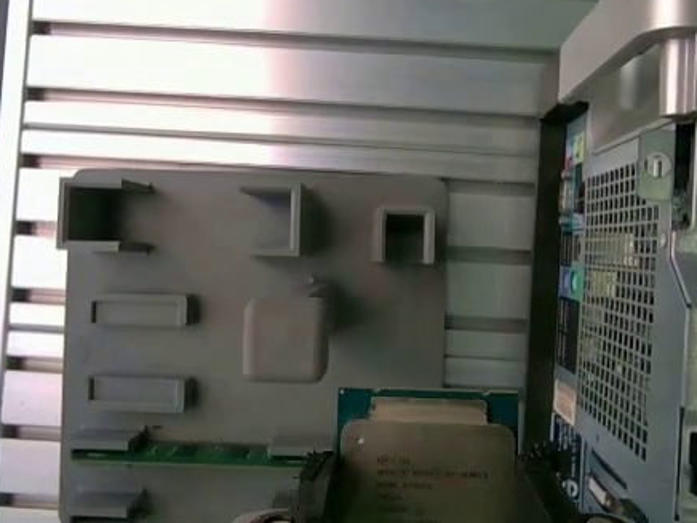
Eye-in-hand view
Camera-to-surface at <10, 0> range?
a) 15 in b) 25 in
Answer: a) 15 in
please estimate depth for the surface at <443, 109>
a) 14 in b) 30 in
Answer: a) 14 in
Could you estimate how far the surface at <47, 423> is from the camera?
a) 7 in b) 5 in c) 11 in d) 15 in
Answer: d) 15 in
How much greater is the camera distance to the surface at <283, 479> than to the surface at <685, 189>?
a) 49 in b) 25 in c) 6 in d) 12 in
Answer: c) 6 in
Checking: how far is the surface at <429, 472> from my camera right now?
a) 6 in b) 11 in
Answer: a) 6 in
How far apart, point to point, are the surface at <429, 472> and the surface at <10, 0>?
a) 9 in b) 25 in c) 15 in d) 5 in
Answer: c) 15 in
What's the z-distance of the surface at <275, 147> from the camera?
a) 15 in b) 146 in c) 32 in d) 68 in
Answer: a) 15 in
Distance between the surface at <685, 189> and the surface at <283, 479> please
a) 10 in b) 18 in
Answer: a) 10 in
